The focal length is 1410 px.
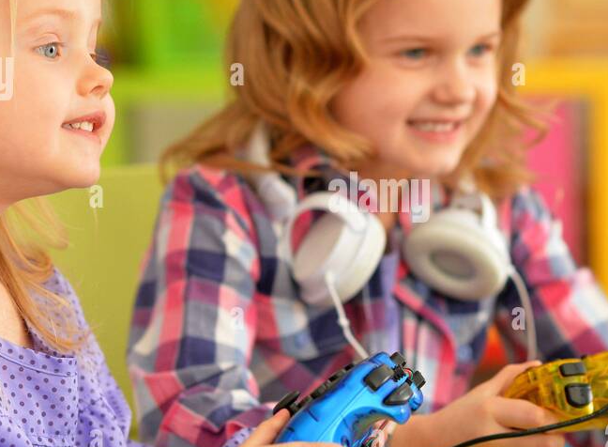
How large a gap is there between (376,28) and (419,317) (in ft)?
0.87

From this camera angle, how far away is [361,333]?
124cm

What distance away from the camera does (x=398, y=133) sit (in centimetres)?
126

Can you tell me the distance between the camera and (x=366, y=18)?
1268 millimetres

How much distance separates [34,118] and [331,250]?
0.36 metres

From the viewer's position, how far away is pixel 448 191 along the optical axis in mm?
1323

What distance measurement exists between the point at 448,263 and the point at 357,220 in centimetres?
12

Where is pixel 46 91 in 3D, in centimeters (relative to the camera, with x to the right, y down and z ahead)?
(-16, -8, 87)

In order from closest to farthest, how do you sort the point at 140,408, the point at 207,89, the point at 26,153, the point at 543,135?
the point at 26,153 < the point at 140,408 < the point at 543,135 < the point at 207,89

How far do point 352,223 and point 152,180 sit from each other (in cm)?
27

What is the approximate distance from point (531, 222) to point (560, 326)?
0.36ft

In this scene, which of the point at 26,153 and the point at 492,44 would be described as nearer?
the point at 26,153

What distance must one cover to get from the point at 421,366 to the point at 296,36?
0.32 metres

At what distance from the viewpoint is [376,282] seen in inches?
49.0

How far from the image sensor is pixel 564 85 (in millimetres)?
2575

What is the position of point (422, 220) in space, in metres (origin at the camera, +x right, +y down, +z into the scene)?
(0.11, 0.00, 1.28)

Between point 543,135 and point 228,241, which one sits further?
point 543,135

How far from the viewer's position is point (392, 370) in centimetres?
78

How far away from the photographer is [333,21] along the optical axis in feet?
4.16

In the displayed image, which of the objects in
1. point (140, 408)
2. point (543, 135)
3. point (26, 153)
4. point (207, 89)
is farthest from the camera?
point (207, 89)

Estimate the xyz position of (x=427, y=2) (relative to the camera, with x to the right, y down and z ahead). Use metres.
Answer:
(0.11, -0.20, 1.24)

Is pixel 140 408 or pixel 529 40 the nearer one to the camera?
pixel 140 408

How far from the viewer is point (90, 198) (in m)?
1.30
